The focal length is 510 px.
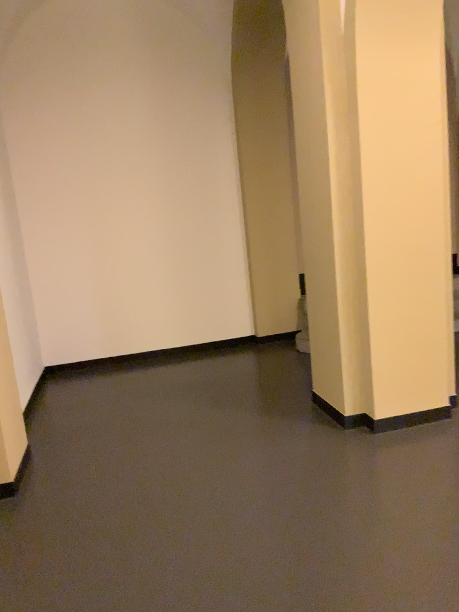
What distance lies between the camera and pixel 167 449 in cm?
326

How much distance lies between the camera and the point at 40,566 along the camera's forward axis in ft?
7.29

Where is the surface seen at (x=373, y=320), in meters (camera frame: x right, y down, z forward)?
(0.87, 0.13, 3.06)

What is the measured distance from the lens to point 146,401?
4176mm

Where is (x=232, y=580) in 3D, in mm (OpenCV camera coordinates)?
(14, 1128, 2037)

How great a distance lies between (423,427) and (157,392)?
2.18 meters

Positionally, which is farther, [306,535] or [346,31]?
[346,31]

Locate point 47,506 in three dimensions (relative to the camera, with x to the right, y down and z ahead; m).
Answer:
(-0.96, 1.11, 2.71)

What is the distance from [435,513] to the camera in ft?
7.60

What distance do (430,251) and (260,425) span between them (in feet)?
5.22

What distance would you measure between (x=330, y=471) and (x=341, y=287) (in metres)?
1.09

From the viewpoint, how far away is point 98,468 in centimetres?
309

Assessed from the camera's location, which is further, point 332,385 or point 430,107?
point 332,385

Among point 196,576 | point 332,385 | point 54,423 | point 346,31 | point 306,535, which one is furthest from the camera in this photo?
point 54,423

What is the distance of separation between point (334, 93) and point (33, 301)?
3.37 meters

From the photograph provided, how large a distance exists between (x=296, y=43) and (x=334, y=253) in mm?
1273

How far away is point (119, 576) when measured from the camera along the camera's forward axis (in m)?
2.12

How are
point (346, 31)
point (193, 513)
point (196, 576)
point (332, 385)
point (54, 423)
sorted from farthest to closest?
point (54, 423) > point (332, 385) > point (346, 31) > point (193, 513) > point (196, 576)

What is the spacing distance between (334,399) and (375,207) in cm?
130

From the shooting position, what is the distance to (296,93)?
10.3 feet

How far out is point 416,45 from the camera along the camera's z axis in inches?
114

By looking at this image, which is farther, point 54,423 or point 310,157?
point 54,423

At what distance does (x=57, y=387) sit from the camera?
4.72 meters
